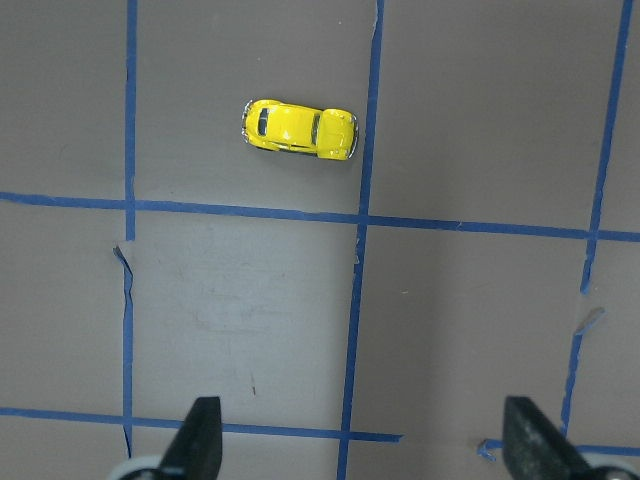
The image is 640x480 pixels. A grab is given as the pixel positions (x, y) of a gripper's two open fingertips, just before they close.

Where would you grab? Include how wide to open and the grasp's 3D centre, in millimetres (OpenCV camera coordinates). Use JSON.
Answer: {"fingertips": [[294, 165], [304, 98]], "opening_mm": 68, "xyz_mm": [-25, -109, 471]}

